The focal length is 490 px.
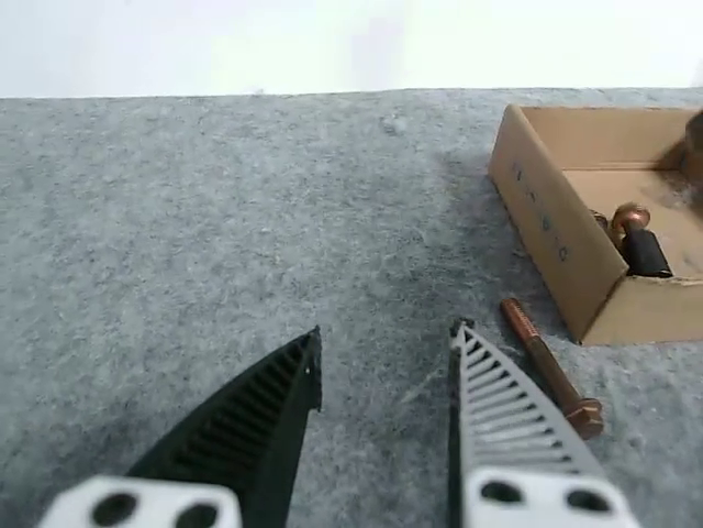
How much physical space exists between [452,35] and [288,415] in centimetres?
42.6

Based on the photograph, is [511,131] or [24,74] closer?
[511,131]

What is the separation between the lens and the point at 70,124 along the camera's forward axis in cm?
39.8

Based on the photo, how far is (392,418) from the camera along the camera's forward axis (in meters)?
0.209

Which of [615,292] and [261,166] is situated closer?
[615,292]

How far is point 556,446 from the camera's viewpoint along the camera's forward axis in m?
0.085

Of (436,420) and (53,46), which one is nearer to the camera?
(436,420)

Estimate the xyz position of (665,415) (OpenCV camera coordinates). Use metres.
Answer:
(0.137, 0.066, 0.217)

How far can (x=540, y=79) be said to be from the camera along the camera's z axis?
487mm

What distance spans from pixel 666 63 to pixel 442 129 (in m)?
0.269

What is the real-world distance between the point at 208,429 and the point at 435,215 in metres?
0.251

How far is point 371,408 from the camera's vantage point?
0.211m

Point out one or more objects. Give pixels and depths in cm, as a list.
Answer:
- loose bolt [549,363]: 22.4 cm
- box [549,231]: 27.0 cm

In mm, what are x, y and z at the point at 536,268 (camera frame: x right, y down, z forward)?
(106, 2, 285)

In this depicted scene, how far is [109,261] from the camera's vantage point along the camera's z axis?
27.7 centimetres

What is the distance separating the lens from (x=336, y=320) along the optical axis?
0.813 ft

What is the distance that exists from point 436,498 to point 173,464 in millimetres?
131

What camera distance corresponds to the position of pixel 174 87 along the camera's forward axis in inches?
17.15
